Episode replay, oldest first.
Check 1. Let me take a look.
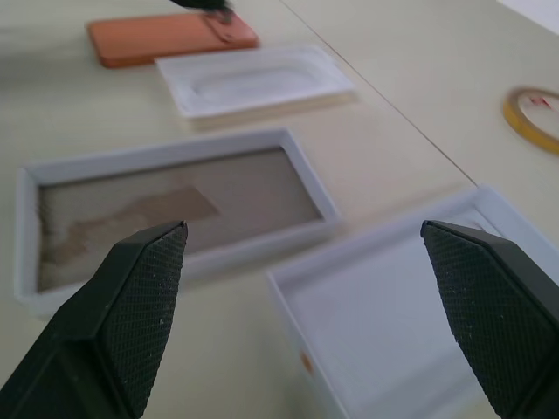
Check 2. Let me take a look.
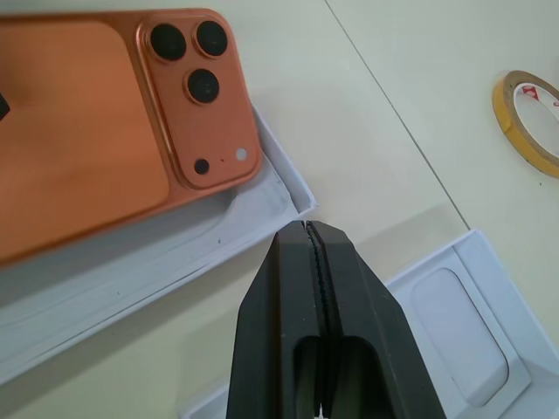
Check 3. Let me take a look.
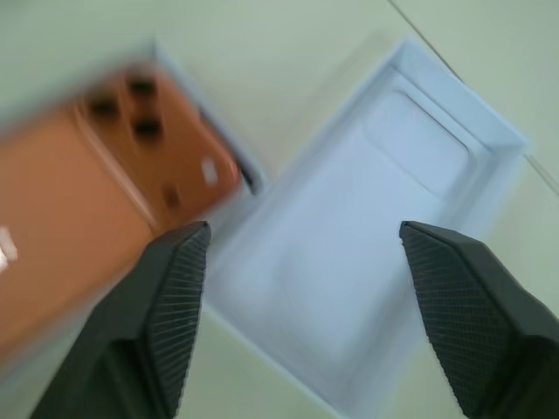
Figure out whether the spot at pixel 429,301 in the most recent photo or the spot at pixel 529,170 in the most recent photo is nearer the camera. I'd say the spot at pixel 429,301 in the most recent photo.
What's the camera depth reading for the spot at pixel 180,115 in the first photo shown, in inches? Maybe 11.8 inches.
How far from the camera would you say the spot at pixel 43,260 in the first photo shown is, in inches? Roughly 7.9 inches from the viewpoint.
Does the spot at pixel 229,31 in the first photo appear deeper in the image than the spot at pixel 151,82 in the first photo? yes
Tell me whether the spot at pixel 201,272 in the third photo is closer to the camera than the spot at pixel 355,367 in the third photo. yes
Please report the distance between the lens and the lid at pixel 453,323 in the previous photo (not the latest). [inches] Its depth is about 8.3 inches.
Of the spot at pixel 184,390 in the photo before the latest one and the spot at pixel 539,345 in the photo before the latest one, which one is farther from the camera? Probably the spot at pixel 539,345 in the photo before the latest one.
